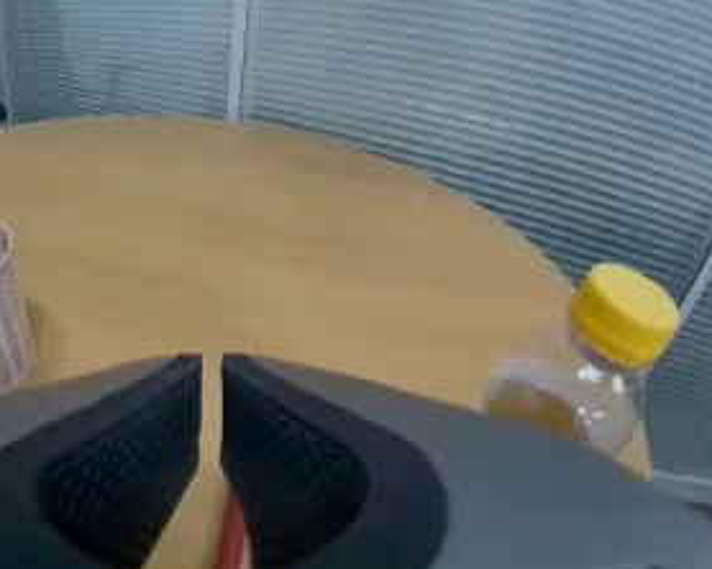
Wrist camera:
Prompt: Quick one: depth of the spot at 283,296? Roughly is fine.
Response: Around 14 inches.

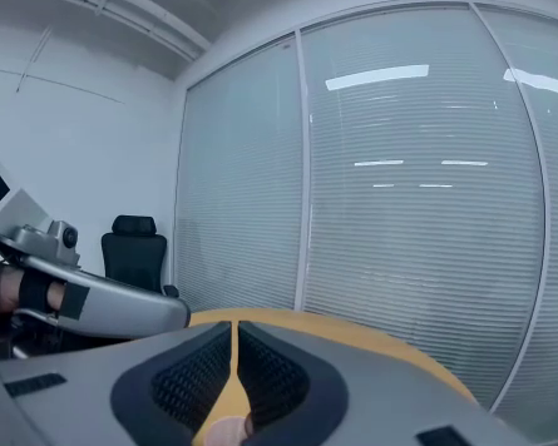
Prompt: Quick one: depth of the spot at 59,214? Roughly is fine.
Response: Around 30 inches.

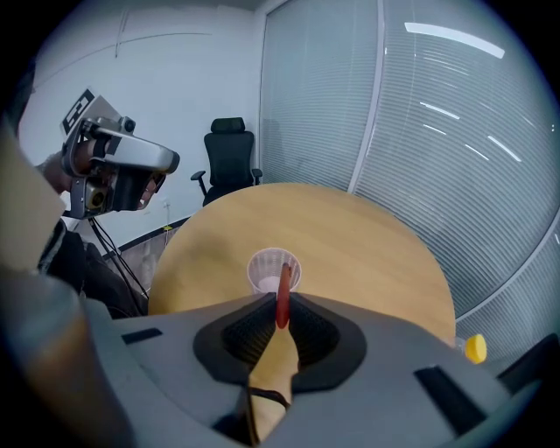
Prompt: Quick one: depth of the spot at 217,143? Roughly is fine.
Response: Around 45 inches.

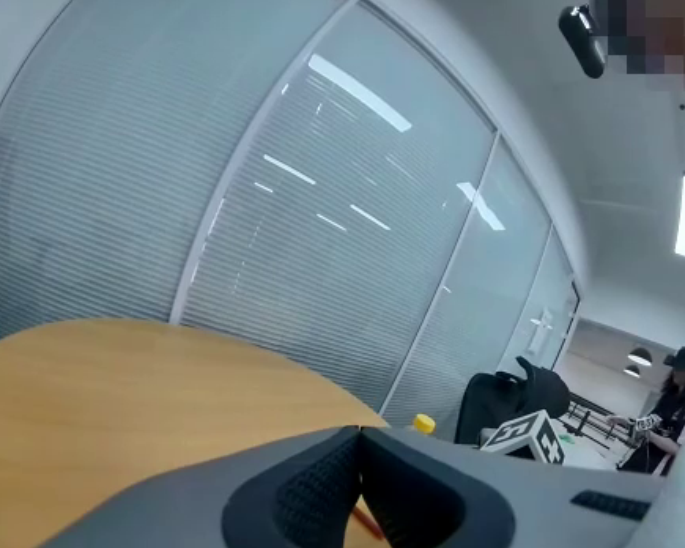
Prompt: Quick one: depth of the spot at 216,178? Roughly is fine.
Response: Around 30 inches.

